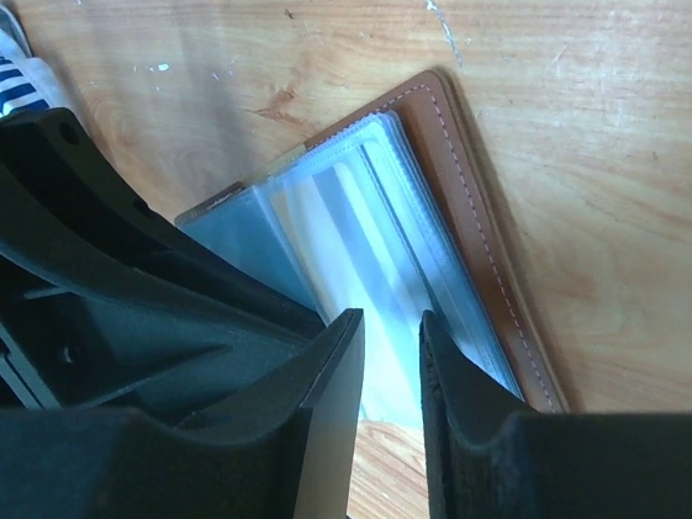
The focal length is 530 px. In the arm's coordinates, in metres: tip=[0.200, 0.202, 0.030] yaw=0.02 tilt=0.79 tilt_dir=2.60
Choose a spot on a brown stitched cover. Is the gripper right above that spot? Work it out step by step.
Brown stitched cover: at (471, 195)
Going straight down, the gripper lands at: (413, 305)
Error right in the image ≈ 0.016 m
Error up in the image ≈ 0.038 m
Image right, in the arm's axes = (cos(yaw), sin(yaw)) = (cos(0.02), sin(0.02)) = (1.000, 0.020)
Image up, in the arm's axes = (-sin(yaw), cos(yaw)) = (-0.020, 1.000)
Move = error right × image right + error up × image up = 0.016 × (1.000, 0.020) + 0.038 × (-0.020, 1.000) = (0.015, 0.038) m
Target = tip + move = (0.200, 0.202) + (0.015, 0.038) = (0.215, 0.240) m
Length of the move = √(0.015² + 0.038²) = 0.041 m
Lined up (within 0.02 m)? 0.041 ≥ 0.02, so no
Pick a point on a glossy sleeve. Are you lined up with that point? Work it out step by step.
Glossy sleeve: at (360, 223)
Going straight down, the gripper lands at: (413, 305)
Error right in the image ≈ -0.019 m
Error up in the image ≈ 0.021 m
Image right, in the arm's axes = (cos(yaw), sin(yaw)) = (cos(0.02), sin(0.02)) = (1.000, 0.020)
Image up, in the arm's axes = (-sin(yaw), cos(yaw)) = (-0.020, 1.000)
Move = error right × image right + error up × image up = -0.019 × (1.000, 0.020) + 0.021 × (-0.020, 1.000) = (-0.019, 0.021) m
Target = tip + move = (0.200, 0.202) + (-0.019, 0.021) = (0.181, 0.223) m
Length of the move = √((-0.019)² + 0.021²) = 0.028 m
Lined up (within 0.02 m)? 0.028 ≥ 0.02, so no
